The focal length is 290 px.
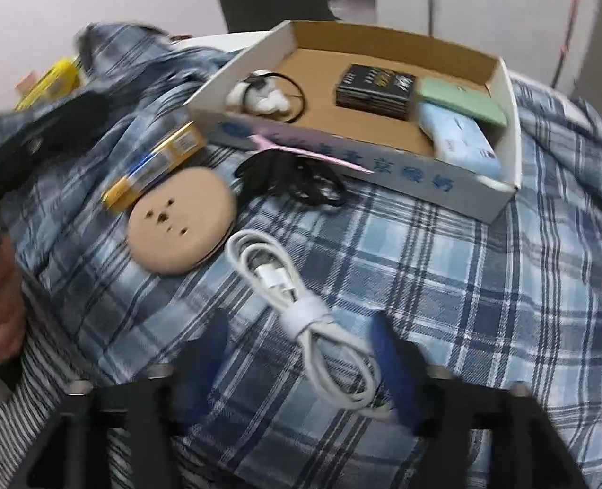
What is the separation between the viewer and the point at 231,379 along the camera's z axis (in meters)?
0.138

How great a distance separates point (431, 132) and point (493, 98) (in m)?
0.115

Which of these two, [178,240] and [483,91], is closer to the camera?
[178,240]

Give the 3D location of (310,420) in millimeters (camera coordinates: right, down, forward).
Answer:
(5, 86, 123)

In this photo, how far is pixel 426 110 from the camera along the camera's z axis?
180mm

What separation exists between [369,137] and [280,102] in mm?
79

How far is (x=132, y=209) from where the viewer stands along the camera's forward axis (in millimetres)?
203

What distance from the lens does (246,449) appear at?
0.117 metres

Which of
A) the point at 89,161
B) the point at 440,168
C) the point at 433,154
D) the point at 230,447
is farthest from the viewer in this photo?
the point at 89,161

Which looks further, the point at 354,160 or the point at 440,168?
the point at 354,160

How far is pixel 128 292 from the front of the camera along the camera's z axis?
0.170 m

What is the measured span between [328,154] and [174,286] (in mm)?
128

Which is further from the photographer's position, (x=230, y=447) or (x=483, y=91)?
(x=483, y=91)

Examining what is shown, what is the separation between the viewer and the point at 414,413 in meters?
0.066

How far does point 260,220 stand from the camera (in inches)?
7.11

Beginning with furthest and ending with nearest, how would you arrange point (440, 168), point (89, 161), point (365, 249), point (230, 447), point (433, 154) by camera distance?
1. point (89, 161)
2. point (433, 154)
3. point (365, 249)
4. point (440, 168)
5. point (230, 447)

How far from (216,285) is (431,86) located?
21.6 centimetres

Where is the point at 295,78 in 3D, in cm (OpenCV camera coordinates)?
(-0.5, -16.6, 25.9)

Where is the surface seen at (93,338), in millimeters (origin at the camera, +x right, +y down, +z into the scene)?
(-139, 64, 152)

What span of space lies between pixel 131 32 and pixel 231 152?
9.08 inches

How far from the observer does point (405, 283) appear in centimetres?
15.3

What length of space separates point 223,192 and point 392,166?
0.347 ft

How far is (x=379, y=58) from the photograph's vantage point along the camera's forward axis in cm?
26.2
